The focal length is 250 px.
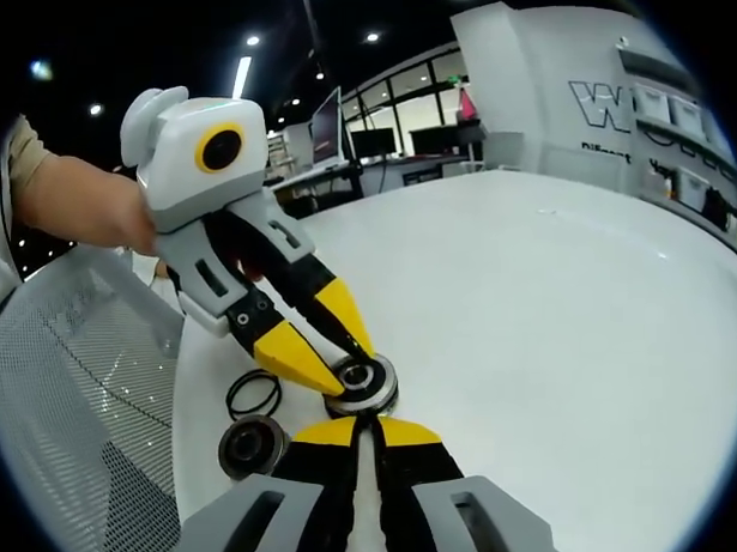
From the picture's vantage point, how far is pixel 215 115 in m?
0.077

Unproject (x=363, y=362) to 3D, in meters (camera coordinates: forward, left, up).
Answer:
(0.134, 0.003, -0.047)

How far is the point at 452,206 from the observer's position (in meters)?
0.464

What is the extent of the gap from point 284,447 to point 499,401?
0.115 m

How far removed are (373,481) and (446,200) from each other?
20.69 inches

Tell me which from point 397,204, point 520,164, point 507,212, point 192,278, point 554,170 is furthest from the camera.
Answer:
point 520,164

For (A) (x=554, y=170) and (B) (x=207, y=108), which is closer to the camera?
(B) (x=207, y=108)

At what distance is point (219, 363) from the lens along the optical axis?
0.185 m

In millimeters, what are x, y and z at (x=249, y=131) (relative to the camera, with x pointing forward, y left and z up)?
(94, 54, 68)

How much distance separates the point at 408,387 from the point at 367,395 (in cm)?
3.2

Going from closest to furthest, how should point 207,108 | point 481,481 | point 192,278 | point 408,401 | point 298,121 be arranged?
point 481,481
point 207,108
point 192,278
point 408,401
point 298,121

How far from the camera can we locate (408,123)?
3236 mm

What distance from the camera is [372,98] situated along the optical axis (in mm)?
3465

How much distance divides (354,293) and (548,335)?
175 mm

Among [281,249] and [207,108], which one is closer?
[207,108]

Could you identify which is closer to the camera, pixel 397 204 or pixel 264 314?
pixel 264 314

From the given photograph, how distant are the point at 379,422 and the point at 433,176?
7.219ft

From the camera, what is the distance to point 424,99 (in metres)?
2.826

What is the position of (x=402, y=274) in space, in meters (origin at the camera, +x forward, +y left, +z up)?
(0.259, -0.034, 0.001)

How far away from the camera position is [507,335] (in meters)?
0.154

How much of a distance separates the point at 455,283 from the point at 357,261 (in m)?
0.129

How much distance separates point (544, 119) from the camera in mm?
1365

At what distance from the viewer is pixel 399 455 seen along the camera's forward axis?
0.067 m
